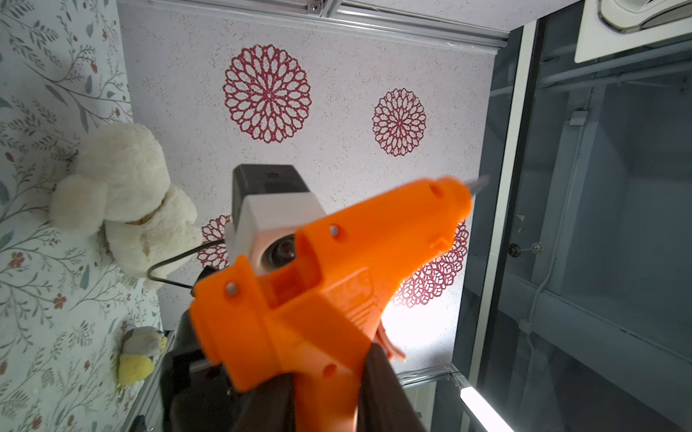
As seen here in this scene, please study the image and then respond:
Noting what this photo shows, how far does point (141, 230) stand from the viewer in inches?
13.28

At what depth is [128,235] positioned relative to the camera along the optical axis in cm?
33.3

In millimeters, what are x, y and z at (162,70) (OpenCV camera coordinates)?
(-388, -290, 514)

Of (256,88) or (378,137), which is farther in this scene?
(378,137)

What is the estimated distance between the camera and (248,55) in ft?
1.839

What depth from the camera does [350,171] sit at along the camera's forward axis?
2.335ft

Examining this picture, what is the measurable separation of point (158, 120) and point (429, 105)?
694mm

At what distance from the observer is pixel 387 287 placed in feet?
0.263

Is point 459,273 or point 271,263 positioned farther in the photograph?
point 459,273

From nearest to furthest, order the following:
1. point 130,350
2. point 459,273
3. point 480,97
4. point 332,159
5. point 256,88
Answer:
1. point 130,350
2. point 256,88
3. point 332,159
4. point 480,97
5. point 459,273

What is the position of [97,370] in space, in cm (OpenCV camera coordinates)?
(-35.3, 20.7, 34.1)

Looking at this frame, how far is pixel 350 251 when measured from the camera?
0.071 metres

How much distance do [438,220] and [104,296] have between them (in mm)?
490

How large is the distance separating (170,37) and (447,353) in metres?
1.267

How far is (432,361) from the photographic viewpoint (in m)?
1.006

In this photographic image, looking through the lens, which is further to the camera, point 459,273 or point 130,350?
point 459,273

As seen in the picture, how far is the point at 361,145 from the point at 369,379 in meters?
0.673

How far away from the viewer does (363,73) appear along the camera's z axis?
2.172 ft

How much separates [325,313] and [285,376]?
0.020m

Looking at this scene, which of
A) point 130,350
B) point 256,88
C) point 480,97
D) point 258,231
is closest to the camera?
point 258,231

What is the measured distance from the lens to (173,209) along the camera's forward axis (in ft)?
1.240

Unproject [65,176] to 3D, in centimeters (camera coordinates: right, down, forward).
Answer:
(-34.1, -4.5, 28.8)

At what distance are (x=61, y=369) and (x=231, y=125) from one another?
48.2cm
